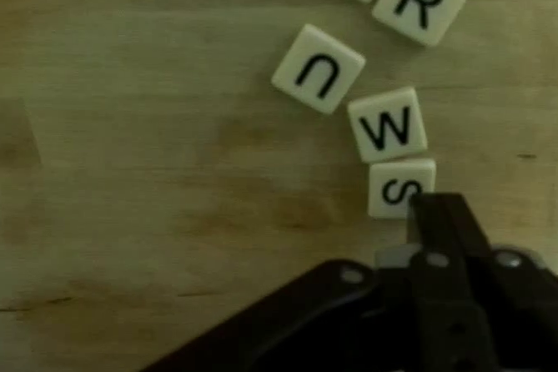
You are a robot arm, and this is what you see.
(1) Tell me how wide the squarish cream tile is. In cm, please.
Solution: 2
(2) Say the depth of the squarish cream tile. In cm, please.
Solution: 18
